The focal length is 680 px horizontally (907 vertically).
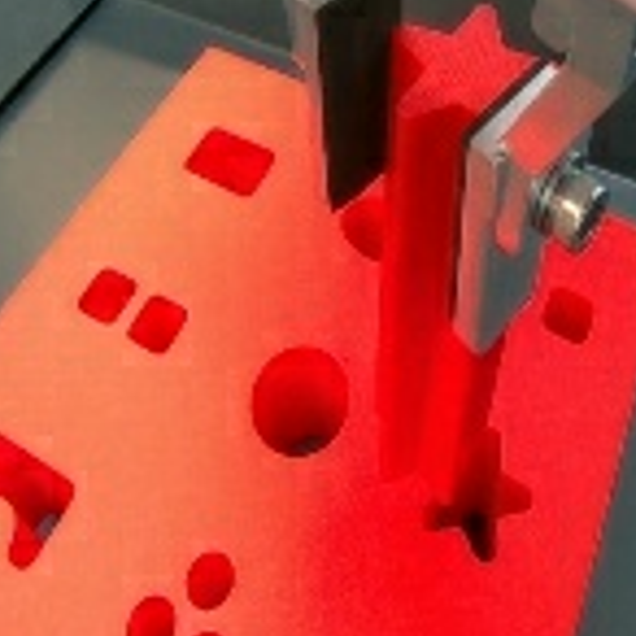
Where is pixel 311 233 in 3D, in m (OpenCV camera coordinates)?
(-0.002, -0.026, 0.283)

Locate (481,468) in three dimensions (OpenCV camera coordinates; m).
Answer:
(0.059, 0.040, 0.238)

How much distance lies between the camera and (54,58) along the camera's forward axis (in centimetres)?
43.5

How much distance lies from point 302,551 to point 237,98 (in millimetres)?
175

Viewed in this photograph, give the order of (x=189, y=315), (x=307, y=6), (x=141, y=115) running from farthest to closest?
1. (x=141, y=115)
2. (x=189, y=315)
3. (x=307, y=6)

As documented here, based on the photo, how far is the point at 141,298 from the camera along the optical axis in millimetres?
274

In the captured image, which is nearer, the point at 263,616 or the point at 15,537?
the point at 263,616

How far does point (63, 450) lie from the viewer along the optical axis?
9.64 inches

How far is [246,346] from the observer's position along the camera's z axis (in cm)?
25.9

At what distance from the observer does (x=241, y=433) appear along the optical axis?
0.242 meters

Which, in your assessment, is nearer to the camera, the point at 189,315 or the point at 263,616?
the point at 263,616

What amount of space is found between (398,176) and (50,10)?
36.8 centimetres

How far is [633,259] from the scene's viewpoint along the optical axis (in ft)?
0.863

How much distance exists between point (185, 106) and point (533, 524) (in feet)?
0.699

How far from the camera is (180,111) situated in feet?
1.068

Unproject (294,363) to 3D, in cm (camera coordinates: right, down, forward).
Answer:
(-0.9, 1.3, 26.0)

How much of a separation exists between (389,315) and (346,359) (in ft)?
0.297

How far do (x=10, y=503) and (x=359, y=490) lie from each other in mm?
133

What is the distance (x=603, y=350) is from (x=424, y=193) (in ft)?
0.448

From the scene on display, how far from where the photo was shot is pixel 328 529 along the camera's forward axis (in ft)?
0.726

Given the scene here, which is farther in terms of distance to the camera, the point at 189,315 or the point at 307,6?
the point at 189,315

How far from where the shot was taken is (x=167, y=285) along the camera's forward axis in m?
0.276

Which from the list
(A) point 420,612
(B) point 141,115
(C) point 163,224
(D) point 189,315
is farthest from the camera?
(B) point 141,115
